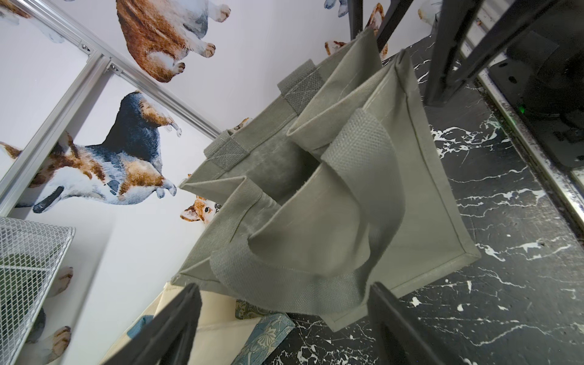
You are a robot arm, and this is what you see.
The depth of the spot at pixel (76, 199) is 43.6 centimeters.
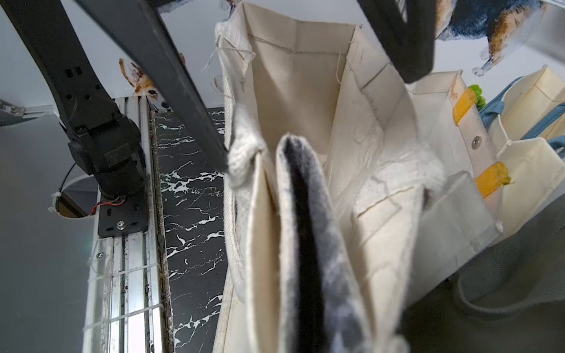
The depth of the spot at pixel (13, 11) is 30.2 centimeters.
